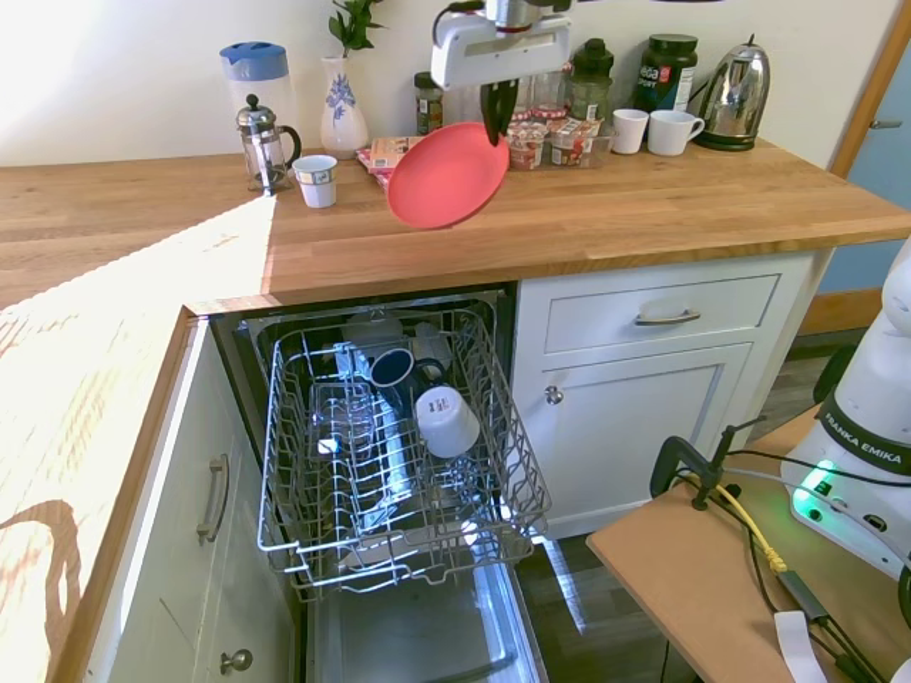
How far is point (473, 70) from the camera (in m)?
0.725
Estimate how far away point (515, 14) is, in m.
0.676
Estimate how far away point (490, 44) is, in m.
0.716
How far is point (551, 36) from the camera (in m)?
0.749
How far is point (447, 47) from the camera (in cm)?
68.9
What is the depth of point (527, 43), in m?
0.739
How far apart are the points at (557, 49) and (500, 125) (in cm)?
12.2
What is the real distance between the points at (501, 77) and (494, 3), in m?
0.097
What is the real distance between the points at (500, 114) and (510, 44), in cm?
9.6
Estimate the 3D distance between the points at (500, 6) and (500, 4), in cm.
0.2
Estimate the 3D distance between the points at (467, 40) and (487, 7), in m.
0.042
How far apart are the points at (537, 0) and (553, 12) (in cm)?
16.2
